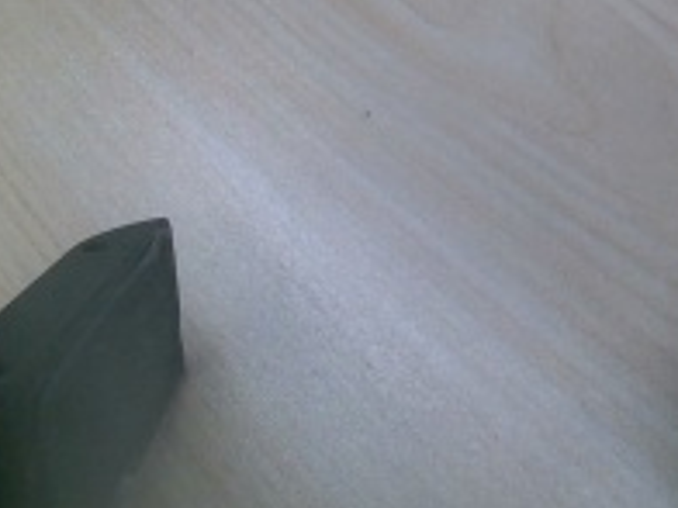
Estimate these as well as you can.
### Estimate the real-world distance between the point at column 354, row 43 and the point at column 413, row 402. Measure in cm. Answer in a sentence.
The distance from the point at column 354, row 43 to the point at column 413, row 402 is 6.4 cm.

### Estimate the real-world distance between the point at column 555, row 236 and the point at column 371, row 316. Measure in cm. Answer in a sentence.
The distance from the point at column 555, row 236 to the point at column 371, row 316 is 3.0 cm.

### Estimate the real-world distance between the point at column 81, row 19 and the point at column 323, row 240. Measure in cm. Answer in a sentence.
The distance from the point at column 81, row 19 to the point at column 323, row 240 is 6.4 cm.

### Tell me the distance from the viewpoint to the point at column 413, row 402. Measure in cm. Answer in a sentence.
Along the camera's viewing axis, the point at column 413, row 402 is 10.1 cm out.

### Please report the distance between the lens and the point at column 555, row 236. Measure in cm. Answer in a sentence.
The point at column 555, row 236 has a depth from the camera of 11.0 cm.

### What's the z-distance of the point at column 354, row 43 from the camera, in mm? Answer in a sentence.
From the viewpoint of this photo, the point at column 354, row 43 is 129 mm away.

